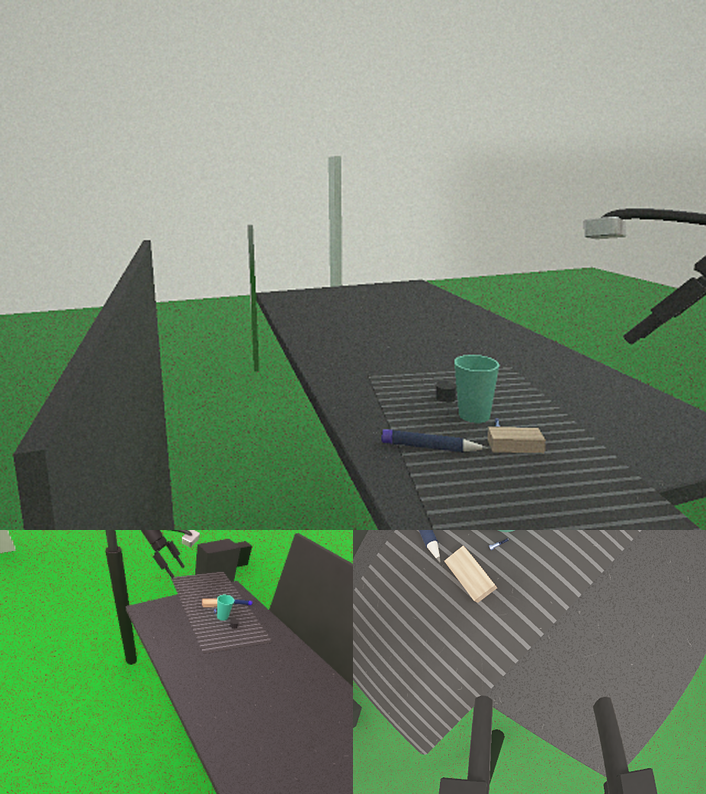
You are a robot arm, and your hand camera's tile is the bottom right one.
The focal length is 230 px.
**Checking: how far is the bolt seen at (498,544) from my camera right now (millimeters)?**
~260 mm

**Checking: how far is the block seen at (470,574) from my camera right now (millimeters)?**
~254 mm

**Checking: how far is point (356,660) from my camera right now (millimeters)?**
~294 mm

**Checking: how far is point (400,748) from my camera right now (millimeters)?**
~1303 mm

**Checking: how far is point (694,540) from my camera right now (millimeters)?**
~255 mm

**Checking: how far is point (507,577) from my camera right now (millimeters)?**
~272 mm

